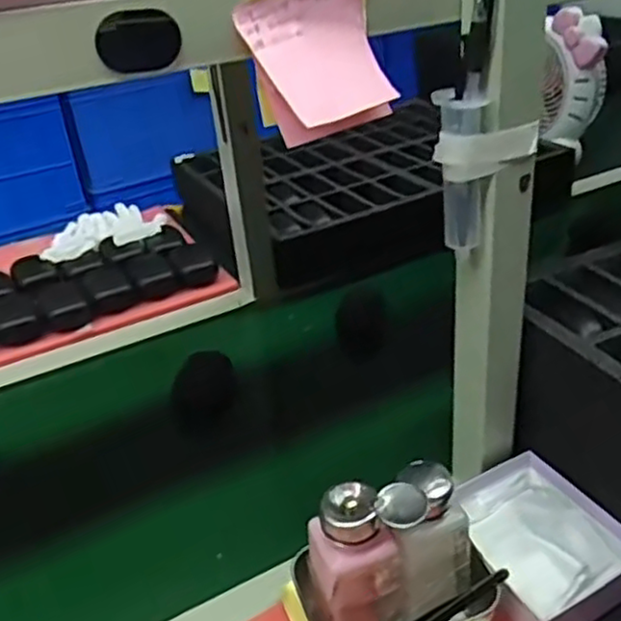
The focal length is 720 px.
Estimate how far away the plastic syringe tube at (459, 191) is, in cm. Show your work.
Endpoints: (453, 88), (453, 250)
Physical size ≈ 11.0 cm
Apparent size = 250 − 88 = 162 px
Distance = focal length × physical size ÷ apparent size = 720 × 11.0 ÷ 162 = 48.9 cm
